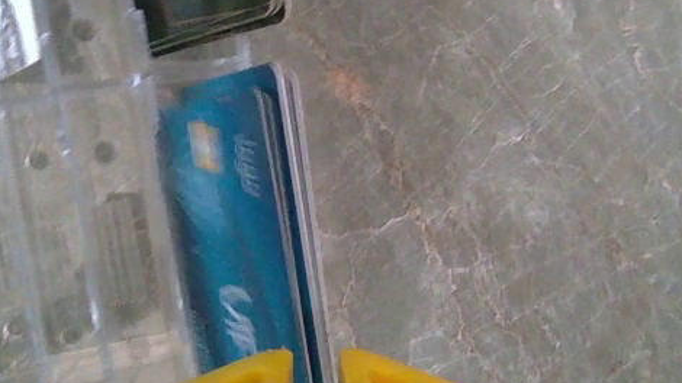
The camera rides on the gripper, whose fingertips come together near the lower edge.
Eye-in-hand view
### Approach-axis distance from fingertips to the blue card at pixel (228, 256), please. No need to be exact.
0.04 m

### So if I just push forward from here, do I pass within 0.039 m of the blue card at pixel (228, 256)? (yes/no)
yes

